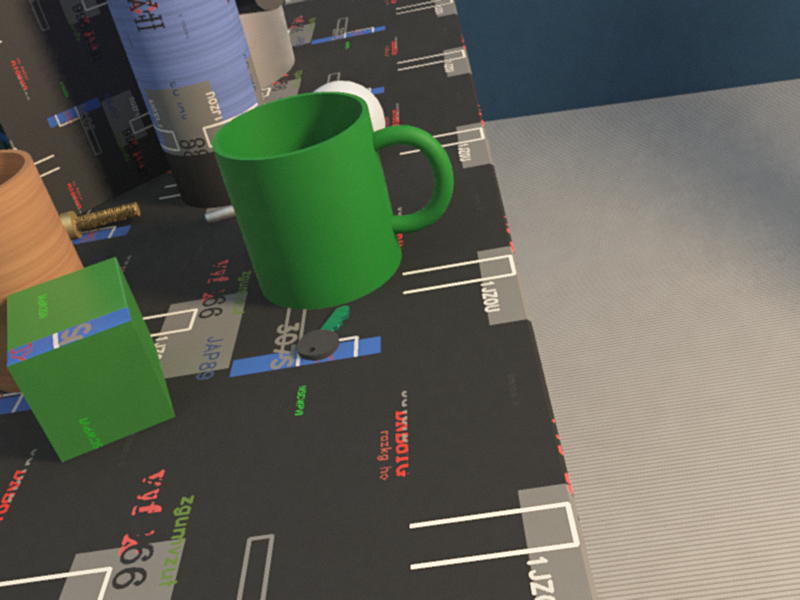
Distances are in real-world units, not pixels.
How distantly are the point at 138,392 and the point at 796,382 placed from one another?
59.27 inches

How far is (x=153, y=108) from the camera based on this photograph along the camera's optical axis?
0.55 m

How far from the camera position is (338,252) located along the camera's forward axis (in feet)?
1.42

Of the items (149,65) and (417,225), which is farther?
(149,65)

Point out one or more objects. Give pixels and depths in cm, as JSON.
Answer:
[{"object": "box", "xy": [85, 359], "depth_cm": 36.5}, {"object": "bolt", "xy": [96, 219], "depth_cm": 57.3}]

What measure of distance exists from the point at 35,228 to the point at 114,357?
0.09 metres

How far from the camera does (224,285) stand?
489mm

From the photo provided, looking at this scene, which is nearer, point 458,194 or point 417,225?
point 417,225

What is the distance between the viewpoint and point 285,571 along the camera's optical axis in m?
0.31

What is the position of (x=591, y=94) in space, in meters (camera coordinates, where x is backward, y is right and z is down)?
(-2.805, 0.633, -0.679)

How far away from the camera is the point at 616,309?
1900 mm

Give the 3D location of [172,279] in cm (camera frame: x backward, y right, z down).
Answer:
(-50.7, -13.6, -1.2)

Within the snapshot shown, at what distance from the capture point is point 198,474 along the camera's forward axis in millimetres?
361

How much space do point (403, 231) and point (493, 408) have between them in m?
0.14

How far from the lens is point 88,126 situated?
1.958 feet

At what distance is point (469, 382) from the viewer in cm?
37.6

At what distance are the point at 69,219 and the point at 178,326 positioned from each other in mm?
161

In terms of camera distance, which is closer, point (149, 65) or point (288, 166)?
point (288, 166)
